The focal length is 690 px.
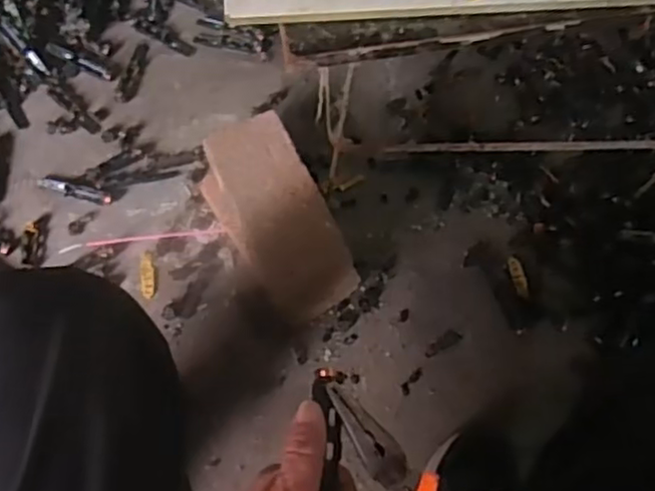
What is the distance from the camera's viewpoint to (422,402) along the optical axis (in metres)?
0.80

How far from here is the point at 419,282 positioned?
0.85 m

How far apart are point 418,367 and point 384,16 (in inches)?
18.25

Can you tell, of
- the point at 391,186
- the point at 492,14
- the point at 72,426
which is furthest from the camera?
the point at 391,186

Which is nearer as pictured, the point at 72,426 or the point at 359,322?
the point at 72,426

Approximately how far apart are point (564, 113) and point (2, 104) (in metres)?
0.76

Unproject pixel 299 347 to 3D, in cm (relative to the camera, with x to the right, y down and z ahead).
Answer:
(-3.3, 11.8, 80.4)

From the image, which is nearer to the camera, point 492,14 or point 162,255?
point 492,14

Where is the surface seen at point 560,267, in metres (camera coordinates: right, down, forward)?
(0.280, 0.025, 0.854)

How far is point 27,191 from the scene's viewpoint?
2.791 ft

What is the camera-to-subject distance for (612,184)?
2.877 ft

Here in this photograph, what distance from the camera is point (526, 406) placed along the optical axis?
79.5 centimetres

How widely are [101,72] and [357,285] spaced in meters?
0.46

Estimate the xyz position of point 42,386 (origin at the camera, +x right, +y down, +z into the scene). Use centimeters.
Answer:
(-14.8, 7.3, 35.1)

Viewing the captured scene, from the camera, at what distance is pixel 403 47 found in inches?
18.50

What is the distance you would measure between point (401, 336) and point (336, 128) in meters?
0.27

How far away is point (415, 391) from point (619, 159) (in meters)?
0.39

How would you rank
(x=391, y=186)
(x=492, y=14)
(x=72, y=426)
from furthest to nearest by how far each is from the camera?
(x=391, y=186) → (x=492, y=14) → (x=72, y=426)

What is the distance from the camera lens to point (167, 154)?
88.3 centimetres

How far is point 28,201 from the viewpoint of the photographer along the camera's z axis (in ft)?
2.78

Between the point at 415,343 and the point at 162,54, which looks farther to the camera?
the point at 162,54

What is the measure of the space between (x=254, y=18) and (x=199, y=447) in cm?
50.2

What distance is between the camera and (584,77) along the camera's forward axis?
3.126 ft
